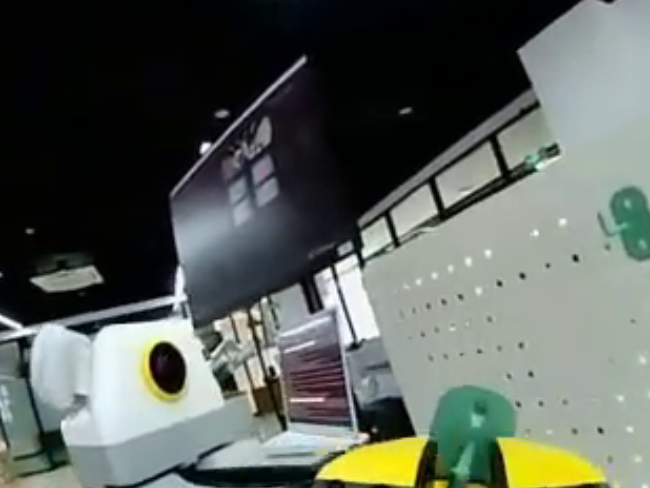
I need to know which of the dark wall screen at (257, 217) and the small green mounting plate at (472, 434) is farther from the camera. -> The dark wall screen
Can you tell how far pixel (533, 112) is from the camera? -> 335.1 cm
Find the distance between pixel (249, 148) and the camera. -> 85.9 cm
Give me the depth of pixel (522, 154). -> 354.1 cm
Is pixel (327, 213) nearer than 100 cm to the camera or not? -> Yep
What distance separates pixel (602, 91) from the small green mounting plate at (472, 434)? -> 289.1 cm
